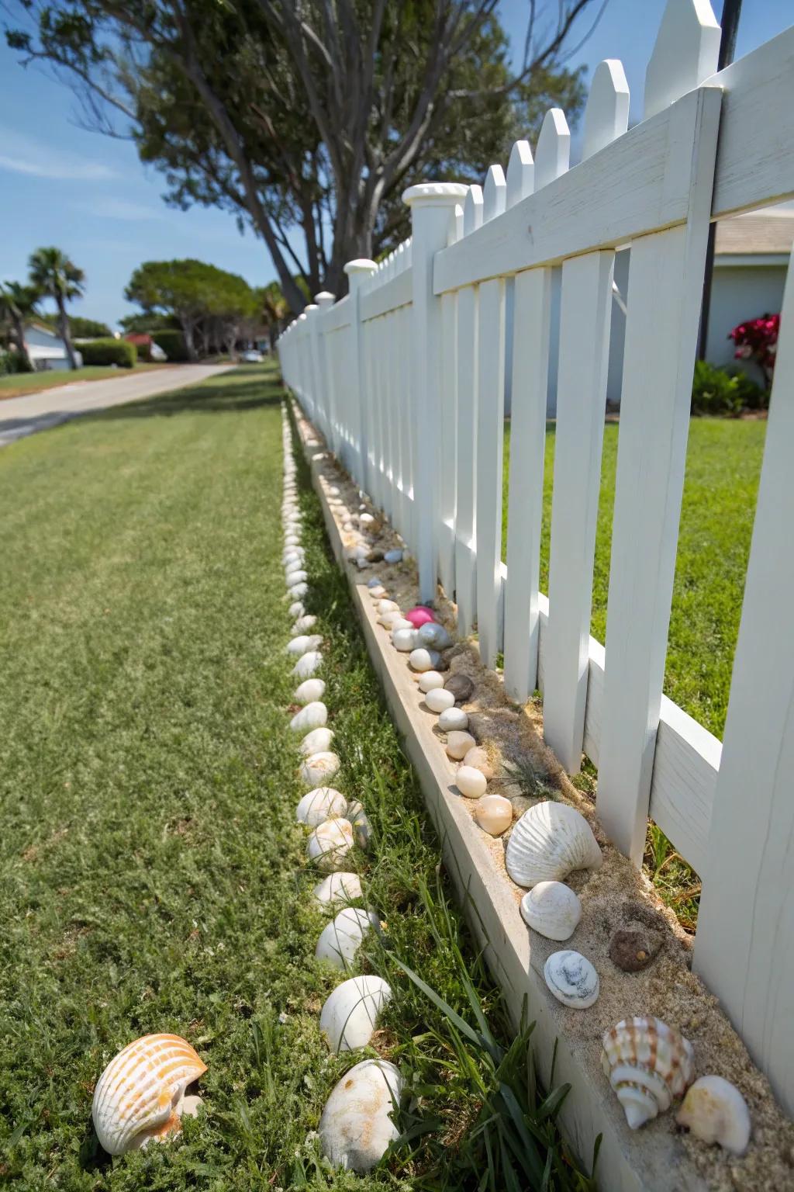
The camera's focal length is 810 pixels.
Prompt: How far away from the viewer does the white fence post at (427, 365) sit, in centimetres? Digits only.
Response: 191.6

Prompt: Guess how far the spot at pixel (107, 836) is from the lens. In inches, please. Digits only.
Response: 60.1

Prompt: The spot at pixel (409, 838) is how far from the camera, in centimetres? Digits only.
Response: 144.4

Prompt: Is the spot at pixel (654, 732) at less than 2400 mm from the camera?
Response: yep

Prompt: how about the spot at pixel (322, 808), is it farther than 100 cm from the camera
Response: yep

